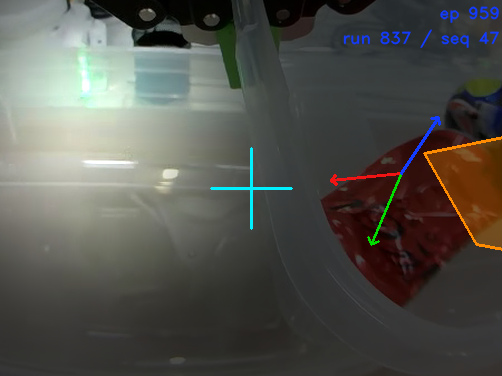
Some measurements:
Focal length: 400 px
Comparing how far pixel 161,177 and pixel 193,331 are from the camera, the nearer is pixel 193,331.
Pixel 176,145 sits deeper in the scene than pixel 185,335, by 0.079 m.
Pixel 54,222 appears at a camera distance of 0.287 m.
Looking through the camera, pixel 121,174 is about 0.318 m away.
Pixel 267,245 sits 0.303 m from the camera.
